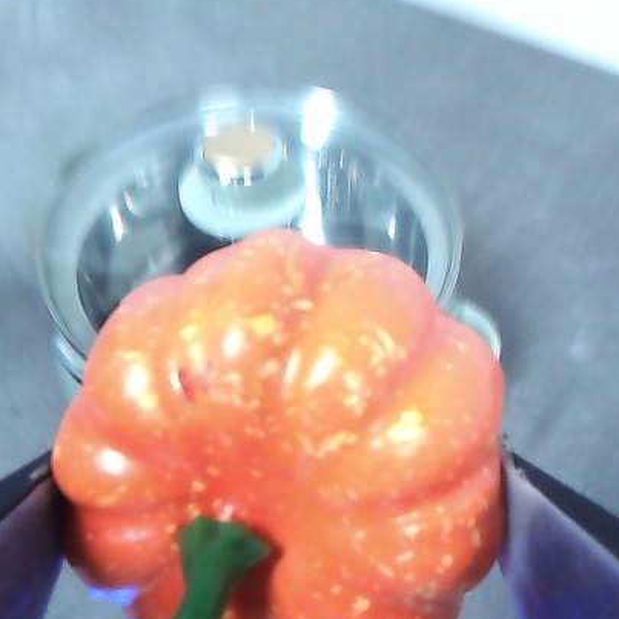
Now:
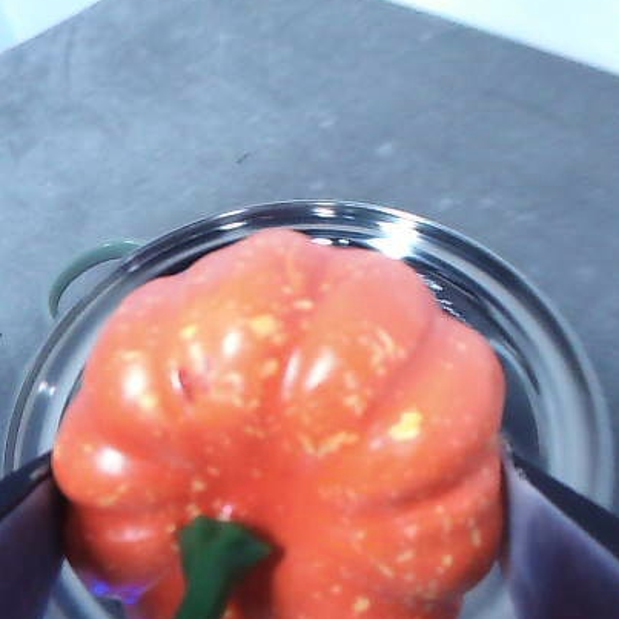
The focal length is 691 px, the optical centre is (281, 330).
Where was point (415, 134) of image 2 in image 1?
[342, 84]
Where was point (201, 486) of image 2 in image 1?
moved
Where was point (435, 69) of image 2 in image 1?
[359, 34]
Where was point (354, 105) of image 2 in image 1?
[291, 60]
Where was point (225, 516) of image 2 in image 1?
moved
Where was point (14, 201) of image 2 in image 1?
out of view
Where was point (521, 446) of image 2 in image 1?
hidden
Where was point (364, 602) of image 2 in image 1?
on the gripper
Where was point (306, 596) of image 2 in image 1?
moved
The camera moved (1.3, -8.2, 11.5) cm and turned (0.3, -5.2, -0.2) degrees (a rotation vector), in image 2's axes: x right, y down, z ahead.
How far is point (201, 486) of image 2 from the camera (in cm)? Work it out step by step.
In image 1: it moved, so can't triangulate
Depth by eye ≈ 10.2 cm
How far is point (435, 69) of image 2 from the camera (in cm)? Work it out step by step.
In image 1: (359, 34)
Lens distortion: small
Without the rotation = (359, 34) rotated by (-0.3, 5.2, 0.2) degrees = (424, 34)
Parallax in y = 34 - 69 = -35 px
Pixels from centre = 34 - 330 = -296 px
Depth = (focal length × move down - pixels from centre × move ahead) / parallax = (691 × (-8.2) - (-296) × 11.5) / (-35) = (-5666.2 - (-3404)) / (-35) = -2262.2 / (-35) = 64.6 cm
